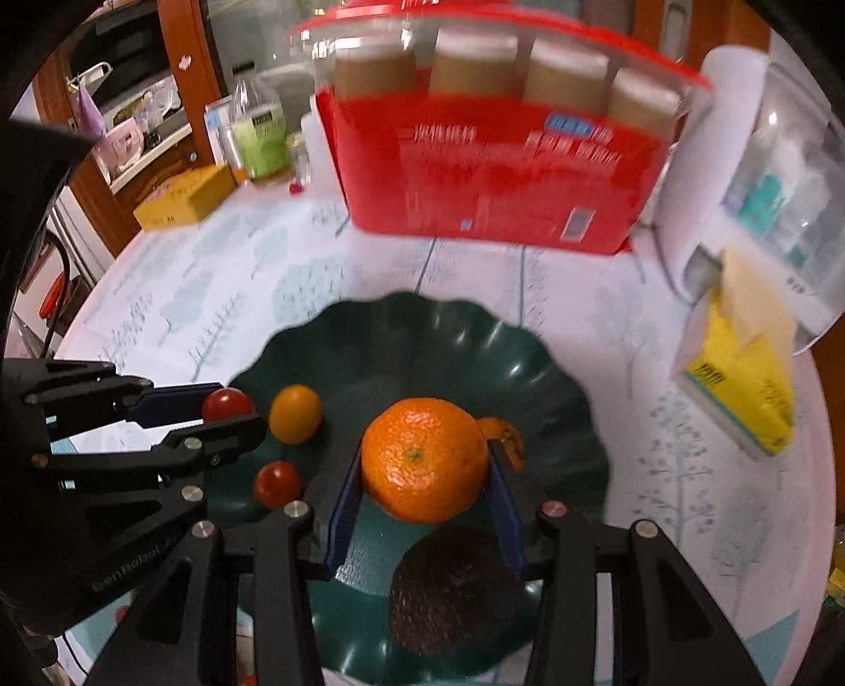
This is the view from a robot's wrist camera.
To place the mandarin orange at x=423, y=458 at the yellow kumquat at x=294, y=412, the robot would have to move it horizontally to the left in the image.
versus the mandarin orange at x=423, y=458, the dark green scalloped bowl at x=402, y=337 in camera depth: farther
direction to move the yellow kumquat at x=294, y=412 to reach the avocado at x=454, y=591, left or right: right
